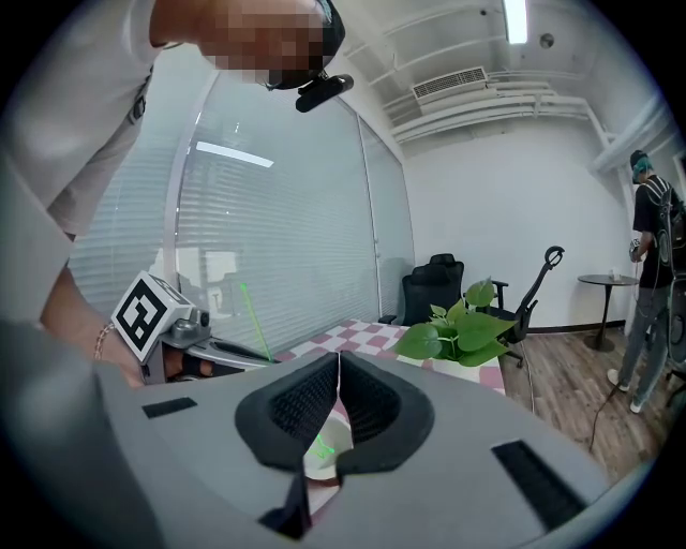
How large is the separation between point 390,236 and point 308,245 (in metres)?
0.90

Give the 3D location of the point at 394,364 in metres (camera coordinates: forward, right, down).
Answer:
(0.086, 0.030, 0.054)

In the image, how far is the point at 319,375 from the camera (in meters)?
0.08

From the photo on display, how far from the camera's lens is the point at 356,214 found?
964 mm

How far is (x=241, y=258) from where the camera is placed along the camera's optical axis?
0.46 metres

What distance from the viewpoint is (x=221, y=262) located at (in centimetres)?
40.9

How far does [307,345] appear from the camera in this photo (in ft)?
1.79

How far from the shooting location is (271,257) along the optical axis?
53.9 centimetres

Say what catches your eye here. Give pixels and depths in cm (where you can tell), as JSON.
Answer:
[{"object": "office chair", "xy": [435, 284], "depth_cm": 127.8}, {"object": "standing person", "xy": [655, 268]}]

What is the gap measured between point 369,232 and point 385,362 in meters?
1.04

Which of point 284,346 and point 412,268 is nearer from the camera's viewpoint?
point 284,346

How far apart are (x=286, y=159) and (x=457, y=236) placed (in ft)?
6.60

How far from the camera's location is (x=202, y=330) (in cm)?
15.9

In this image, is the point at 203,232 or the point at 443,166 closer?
the point at 203,232

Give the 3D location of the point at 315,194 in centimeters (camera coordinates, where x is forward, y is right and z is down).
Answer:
(71.0, -13.0, -36.5)

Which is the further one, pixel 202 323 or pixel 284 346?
pixel 284 346

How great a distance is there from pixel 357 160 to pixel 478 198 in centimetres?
162.4

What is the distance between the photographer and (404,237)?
165.6cm
